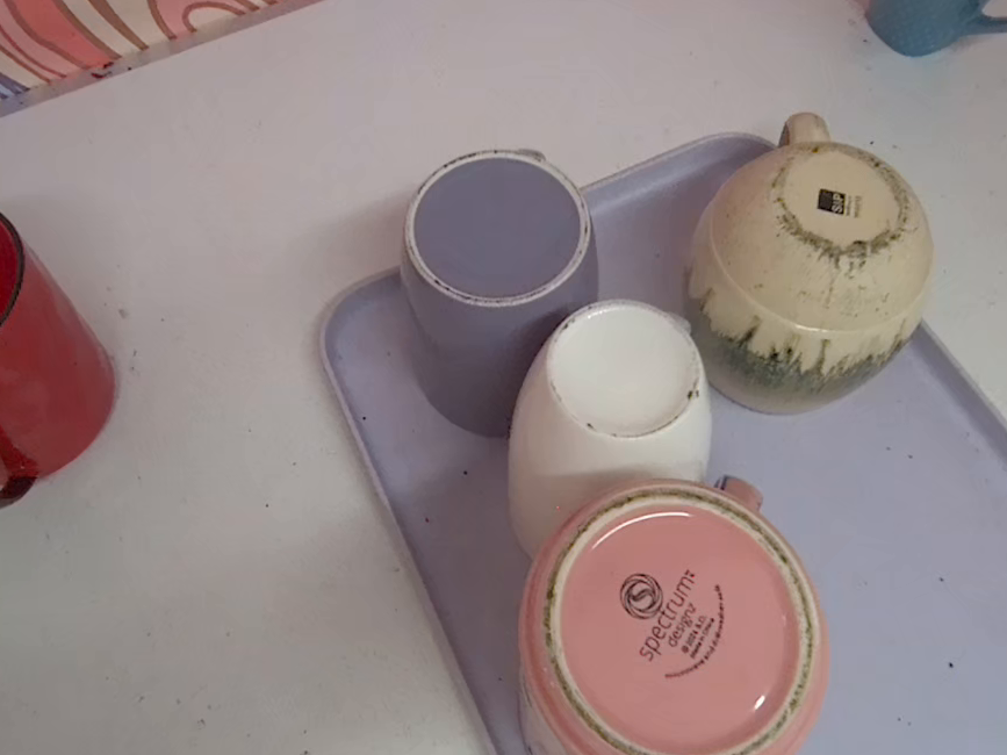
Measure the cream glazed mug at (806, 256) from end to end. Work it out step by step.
Real size ~ 9.4 cm
Endpoints: (731, 179), (898, 350)
Size in the image = sqrt((898 - 731)**2 + (350 - 179)**2) = 239 px
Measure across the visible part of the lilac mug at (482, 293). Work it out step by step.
Real size ~ 7.6 cm
Endpoints: (409, 302), (600, 281)
Size in the image = sqrt((600 - 409)**2 + (302 - 281)**2) = 192 px
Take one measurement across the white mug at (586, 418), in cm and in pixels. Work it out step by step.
Real size ~ 7.5 cm
Endpoints: (507, 455), (702, 365)
Size in the image = sqrt((702 - 507)**2 + (455 - 365)**2) = 215 px
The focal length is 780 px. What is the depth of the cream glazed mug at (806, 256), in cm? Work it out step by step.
Distance from the camera = focal length * real size / size in the image = 780 * 9.4 / 239 = 30.7 cm
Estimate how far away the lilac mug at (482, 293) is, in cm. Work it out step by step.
Distance from the camera = focal length * real size / size in the image = 780 * 7.6 / 192 = 30.9 cm
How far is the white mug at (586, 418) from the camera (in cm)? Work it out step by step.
Distance from the camera = focal length * real size / size in the image = 780 * 7.5 / 215 = 27.2 cm
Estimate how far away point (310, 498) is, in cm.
35.8
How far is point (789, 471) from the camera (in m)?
0.359
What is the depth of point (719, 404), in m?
0.373
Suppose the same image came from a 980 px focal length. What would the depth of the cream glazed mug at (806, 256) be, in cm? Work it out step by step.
Distance from the camera = focal length * real size / size in the image = 980 * 9.4 / 239 = 38.5 cm
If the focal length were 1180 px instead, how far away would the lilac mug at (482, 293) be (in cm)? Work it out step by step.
Distance from the camera = focal length * real size / size in the image = 1180 * 7.6 / 192 = 46.7 cm
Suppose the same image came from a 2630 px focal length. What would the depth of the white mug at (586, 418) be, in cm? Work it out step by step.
Distance from the camera = focal length * real size / size in the image = 2630 * 7.5 / 215 = 91.7 cm
